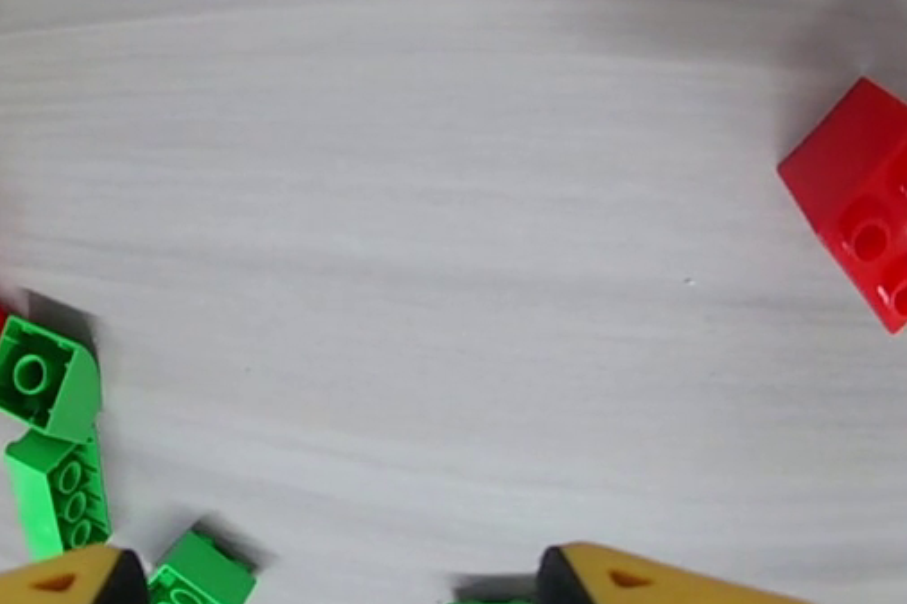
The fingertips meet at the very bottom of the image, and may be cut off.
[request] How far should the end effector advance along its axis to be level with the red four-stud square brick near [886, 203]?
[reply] 4.2 cm along the approach axis.
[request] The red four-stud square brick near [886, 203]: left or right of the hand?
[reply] My answer: right.
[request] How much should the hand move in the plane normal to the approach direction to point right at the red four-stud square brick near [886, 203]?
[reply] Move the gripper 9.4 cm right and 3.5 cm up.
